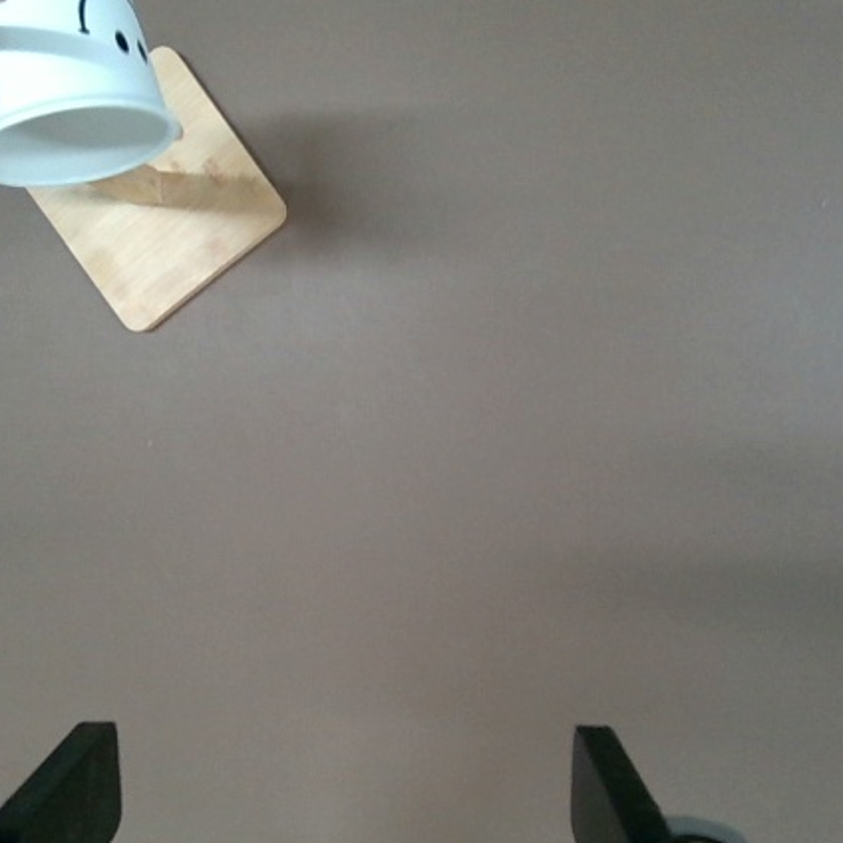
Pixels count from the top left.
- lateral gap from the fingertips to the cup at column 50, row 84 (meters; use signs: + is left): +0.131
- wrist frame vert delta from the tool axis to the cup at column 50, row 84 (meters; count up as positive): +0.209
- tool tip to the cup at column 50, row 84 along axis (meters): 0.167
